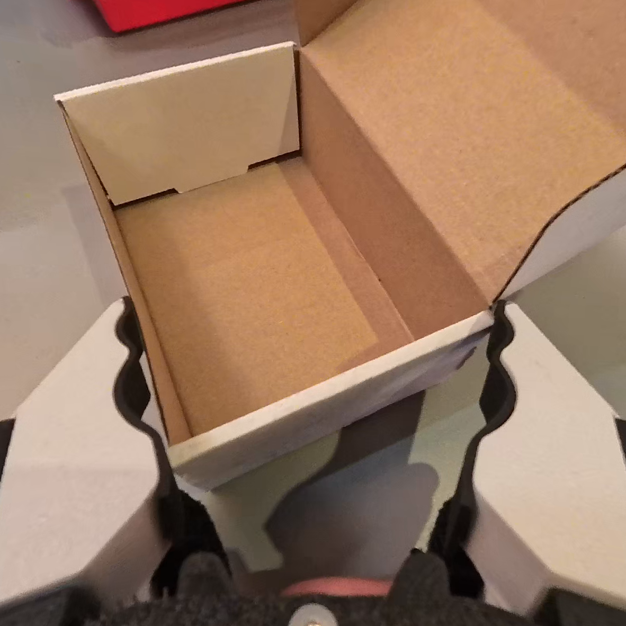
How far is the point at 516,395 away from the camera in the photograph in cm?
8.8

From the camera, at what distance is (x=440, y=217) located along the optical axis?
0.482 feet

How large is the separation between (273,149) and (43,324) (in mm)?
136

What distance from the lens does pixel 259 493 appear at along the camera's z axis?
153 millimetres

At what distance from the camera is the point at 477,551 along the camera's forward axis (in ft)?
0.221

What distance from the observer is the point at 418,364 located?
0.131 m

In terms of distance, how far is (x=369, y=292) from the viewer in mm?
195

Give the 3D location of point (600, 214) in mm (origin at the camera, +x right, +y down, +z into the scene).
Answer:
(70, -23, 104)

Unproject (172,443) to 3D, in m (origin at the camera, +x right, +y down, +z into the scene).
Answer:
(-0.038, 0.036, 0.115)

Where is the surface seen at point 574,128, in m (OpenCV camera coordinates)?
(0.082, -0.057, 0.136)

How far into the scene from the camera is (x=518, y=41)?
151mm

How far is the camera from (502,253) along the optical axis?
0.442 ft

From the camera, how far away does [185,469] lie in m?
0.113

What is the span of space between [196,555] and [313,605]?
19mm

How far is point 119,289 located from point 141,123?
0.072m
